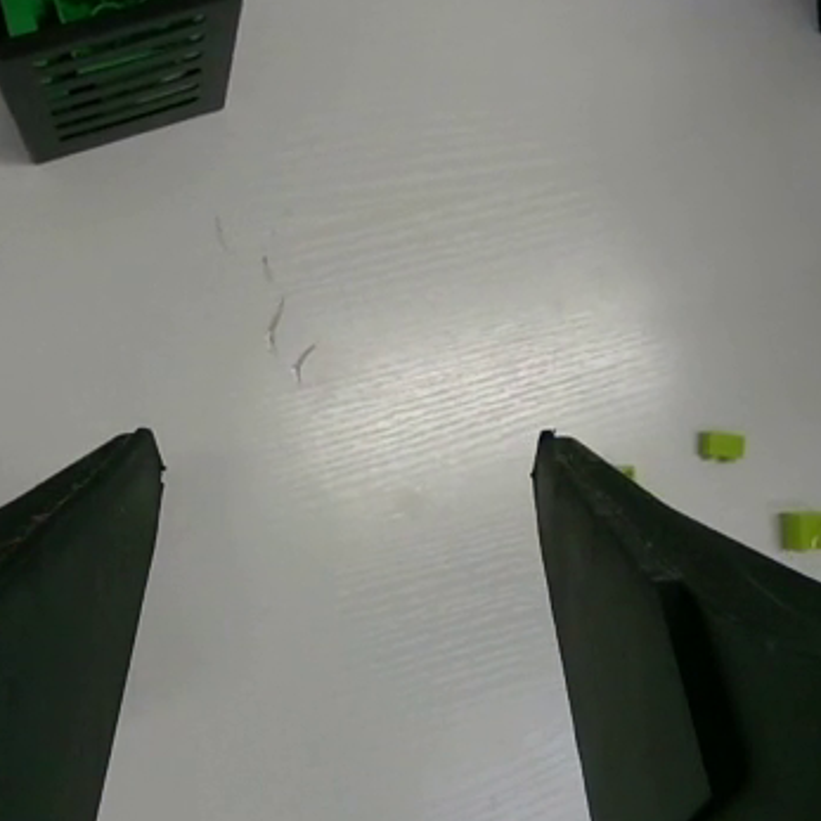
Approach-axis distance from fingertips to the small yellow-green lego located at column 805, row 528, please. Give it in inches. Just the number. 4.2
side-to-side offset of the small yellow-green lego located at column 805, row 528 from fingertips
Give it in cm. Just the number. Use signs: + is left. -18.6
